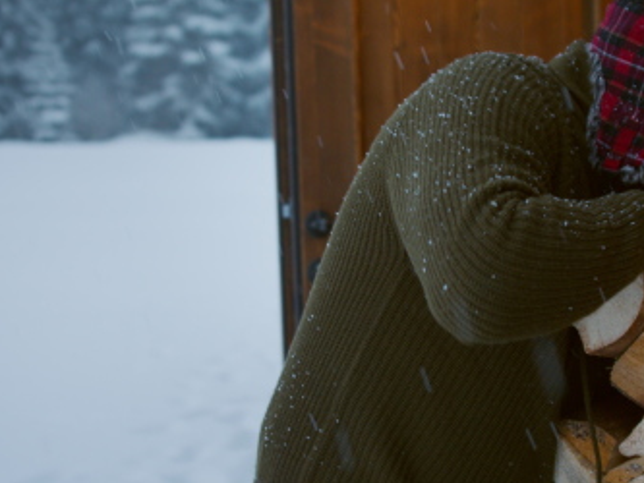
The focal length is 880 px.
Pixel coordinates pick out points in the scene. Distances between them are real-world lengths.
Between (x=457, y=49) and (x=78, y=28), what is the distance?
10.9 metres

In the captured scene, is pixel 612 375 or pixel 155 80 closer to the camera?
pixel 612 375

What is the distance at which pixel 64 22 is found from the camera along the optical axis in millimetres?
12633

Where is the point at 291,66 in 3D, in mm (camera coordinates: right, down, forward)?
(-96, -557, 2826)

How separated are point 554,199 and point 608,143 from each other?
0.33m

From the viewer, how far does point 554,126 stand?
1.15 metres

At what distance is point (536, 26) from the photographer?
2.90 m

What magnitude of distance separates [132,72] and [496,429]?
516 inches

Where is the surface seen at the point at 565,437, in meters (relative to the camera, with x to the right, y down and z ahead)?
(0.36, 0.29, 1.28)

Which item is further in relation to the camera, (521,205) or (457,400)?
(457,400)

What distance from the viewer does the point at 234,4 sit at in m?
13.1

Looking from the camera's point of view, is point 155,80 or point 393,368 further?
point 155,80

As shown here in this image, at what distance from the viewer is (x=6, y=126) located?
492 inches

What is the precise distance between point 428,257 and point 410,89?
1.91 metres

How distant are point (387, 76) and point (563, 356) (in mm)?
1747

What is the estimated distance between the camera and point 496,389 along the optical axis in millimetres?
1224

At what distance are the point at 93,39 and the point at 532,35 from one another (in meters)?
11.1

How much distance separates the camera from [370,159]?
1229 millimetres

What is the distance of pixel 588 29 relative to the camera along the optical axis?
2906mm

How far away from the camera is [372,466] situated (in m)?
1.26

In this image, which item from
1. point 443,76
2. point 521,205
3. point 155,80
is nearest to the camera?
point 521,205

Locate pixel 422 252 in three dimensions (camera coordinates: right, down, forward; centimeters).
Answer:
(12, 1, 100)

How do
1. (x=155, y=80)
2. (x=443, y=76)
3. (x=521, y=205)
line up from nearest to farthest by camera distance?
(x=521, y=205), (x=443, y=76), (x=155, y=80)
